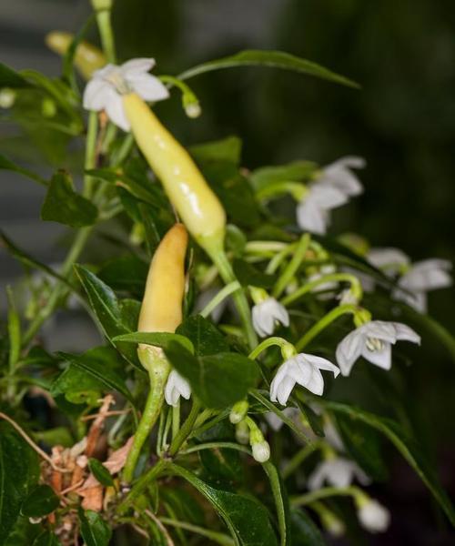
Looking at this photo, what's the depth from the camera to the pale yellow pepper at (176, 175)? About 33.0 cm
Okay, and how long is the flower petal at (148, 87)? About 1.2 cm
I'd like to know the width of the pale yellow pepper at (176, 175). About 0.9 cm
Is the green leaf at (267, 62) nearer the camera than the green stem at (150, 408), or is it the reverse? The green stem
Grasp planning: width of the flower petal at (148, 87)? About 0.6 cm
